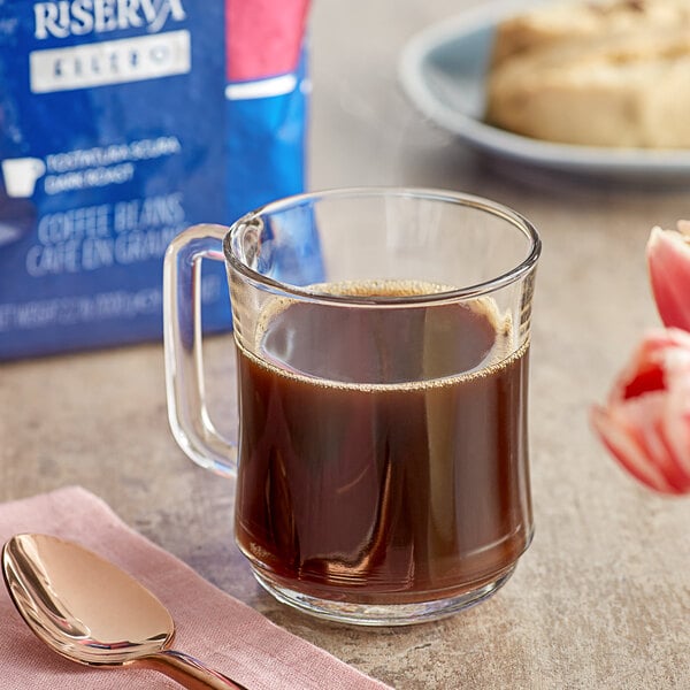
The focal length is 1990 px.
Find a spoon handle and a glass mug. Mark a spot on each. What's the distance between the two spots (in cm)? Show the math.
Spoon handle: at (188, 671), depth ≈ 47.7 cm
Glass mug: at (368, 396), depth ≈ 47.8 cm
Offset across the image ≈ 7.9 cm
Depth offset = 47.8 - 47.7 = 0.1 cm
Total distance = √(offset across the image² + depth offset²) = √(7.9² + 0.1²) = 7.9 cm
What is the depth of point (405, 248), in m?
0.559
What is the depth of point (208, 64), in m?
0.651
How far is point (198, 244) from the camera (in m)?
0.530
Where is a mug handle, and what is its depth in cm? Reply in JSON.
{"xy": [189, 349], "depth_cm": 54.4}
